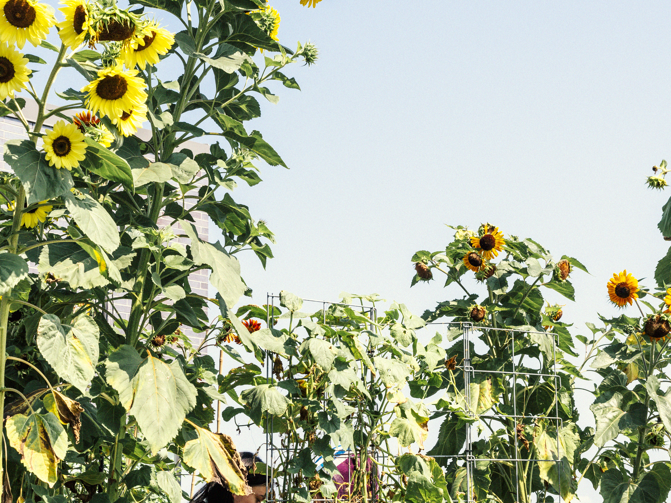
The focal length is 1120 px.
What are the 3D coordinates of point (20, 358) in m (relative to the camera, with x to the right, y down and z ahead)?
(-0.86, 0.29, 3.03)

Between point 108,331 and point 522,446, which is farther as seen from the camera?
point 522,446

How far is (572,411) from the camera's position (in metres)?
4.74

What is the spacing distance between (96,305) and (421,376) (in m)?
1.48

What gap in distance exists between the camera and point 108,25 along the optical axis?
2.89m

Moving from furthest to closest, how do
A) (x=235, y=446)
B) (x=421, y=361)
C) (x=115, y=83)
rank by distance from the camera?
(x=421, y=361), (x=235, y=446), (x=115, y=83)

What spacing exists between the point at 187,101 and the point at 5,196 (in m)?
0.65

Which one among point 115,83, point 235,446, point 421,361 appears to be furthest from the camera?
point 421,361

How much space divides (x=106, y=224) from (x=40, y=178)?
21 centimetres

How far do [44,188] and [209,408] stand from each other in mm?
1006

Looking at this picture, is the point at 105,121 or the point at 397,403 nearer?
the point at 105,121

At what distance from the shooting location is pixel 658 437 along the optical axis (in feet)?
14.4

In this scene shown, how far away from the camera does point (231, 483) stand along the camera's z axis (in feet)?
10.4

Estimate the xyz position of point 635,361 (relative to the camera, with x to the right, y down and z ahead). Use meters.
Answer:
(1.17, 0.43, 4.45)

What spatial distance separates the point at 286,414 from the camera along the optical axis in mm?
3677

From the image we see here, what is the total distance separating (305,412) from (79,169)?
1278 millimetres

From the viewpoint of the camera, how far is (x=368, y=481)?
3.96 meters

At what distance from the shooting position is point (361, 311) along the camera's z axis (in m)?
3.95

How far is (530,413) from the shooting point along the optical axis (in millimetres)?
4751

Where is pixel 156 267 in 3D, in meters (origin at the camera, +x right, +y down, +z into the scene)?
(-0.51, 0.05, 3.16)

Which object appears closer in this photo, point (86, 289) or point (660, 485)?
point (86, 289)

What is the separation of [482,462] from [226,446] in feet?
4.87

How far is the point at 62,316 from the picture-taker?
10.7ft
